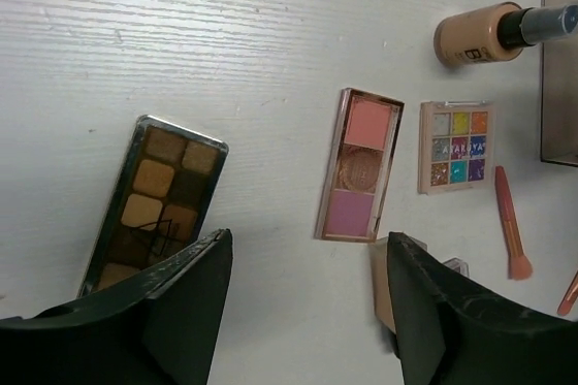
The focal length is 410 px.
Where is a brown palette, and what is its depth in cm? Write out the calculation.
Location: (155, 200)
Opposite edges: (111, 204), (197, 234)
Size in pixels = sqrt((197 - 111)^2 + (234 - 204)^2) = 91 px
Real size: about 5.0 cm
Depth = focal length * real size / size in pixels = 410 * 5.0 / 91 = 22.5 cm
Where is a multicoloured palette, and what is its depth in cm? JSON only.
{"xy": [455, 147], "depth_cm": 31.6}
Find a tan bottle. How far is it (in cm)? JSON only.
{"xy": [485, 33], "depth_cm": 25.6}
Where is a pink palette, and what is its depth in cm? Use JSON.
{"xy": [358, 164], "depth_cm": 28.2}
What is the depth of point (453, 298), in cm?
8.4
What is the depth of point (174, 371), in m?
0.095
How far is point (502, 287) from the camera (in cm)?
38.4
